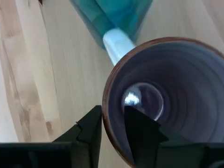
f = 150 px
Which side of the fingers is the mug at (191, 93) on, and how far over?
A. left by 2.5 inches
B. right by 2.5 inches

B. right by 2.5 inches

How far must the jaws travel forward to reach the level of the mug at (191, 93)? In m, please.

0.013 meters

